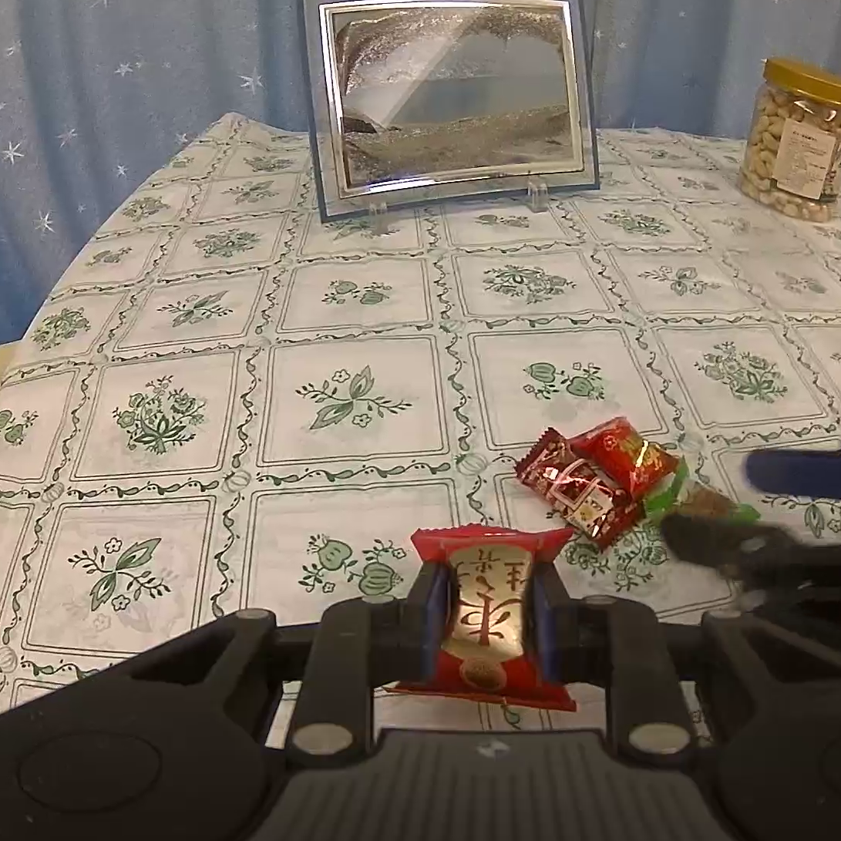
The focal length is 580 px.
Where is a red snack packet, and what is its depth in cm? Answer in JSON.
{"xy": [637, 463], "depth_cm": 22.0}
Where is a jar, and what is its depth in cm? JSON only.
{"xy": [804, 126], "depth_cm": 38.9}
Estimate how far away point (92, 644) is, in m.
0.17
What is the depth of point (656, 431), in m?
0.26
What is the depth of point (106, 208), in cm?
59.2
